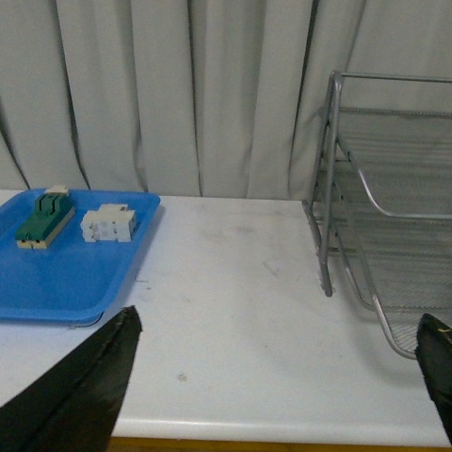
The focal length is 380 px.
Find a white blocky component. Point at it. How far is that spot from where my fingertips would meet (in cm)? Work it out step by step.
Where the fingertips would meet: pixel (271, 310), depth ≈ 10.2 cm
White blocky component: pixel (111, 221), depth ≈ 59.1 cm
Forward = object depth - fingertip depth = 59.1 - 10.2 = 48.9 cm
Right of the fingertips ≈ -20.8 cm
Down from the fingertips ≈ -3.7 cm
Total distance = sqrt(forward^2 + right^2 + down^2) = sqrt(48.9^2 + (-20.8)^2 + (-3.7)^2) = 53.3 cm
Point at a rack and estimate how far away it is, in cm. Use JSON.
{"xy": [375, 206], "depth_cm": 37.9}
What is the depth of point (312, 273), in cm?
54.6
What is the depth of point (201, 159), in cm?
70.3
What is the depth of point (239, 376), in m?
0.392
